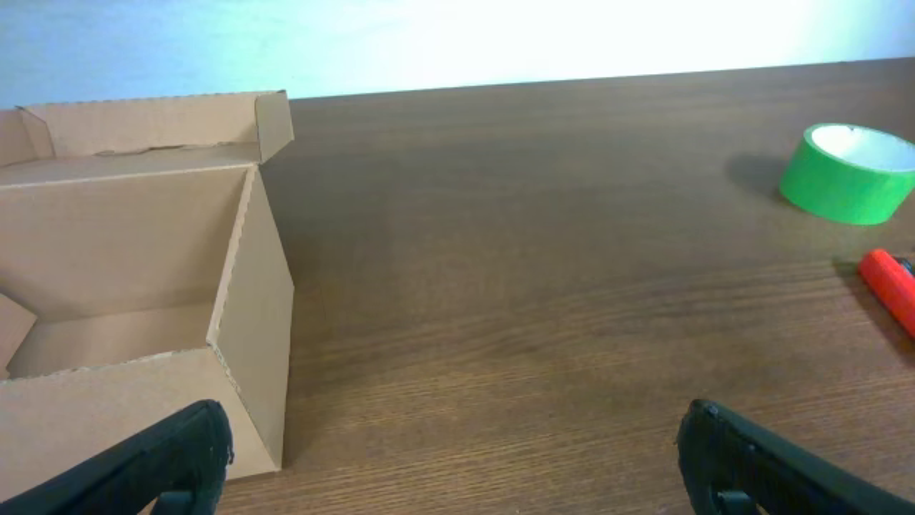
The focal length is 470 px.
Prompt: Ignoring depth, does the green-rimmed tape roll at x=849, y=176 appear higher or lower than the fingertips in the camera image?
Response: Higher

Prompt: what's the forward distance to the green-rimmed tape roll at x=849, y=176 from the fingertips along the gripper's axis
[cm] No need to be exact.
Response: About 29 centimetres

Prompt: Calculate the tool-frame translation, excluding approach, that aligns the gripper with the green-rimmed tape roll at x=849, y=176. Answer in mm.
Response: 317 millimetres to the right, then 32 millimetres down

